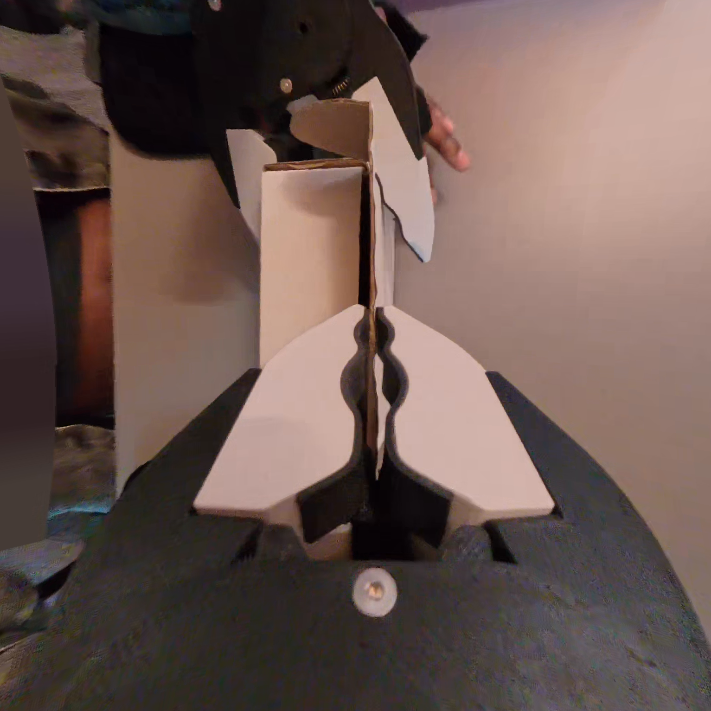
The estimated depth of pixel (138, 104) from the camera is 27.9 centimetres.
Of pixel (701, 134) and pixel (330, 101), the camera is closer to pixel (330, 101).
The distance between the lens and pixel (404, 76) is 15.7 centimetres.
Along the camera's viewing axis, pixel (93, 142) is 35.4 centimetres out.
